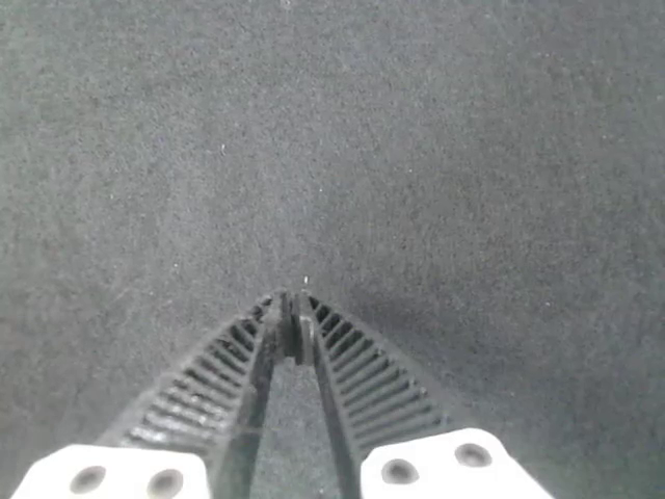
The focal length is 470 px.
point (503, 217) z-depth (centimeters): 13.6
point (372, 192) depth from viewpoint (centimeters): 14.0
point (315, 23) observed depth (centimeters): 14.4
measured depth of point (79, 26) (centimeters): 15.3
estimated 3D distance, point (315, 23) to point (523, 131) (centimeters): 7.0
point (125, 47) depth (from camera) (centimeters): 15.1
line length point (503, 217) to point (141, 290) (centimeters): 11.1
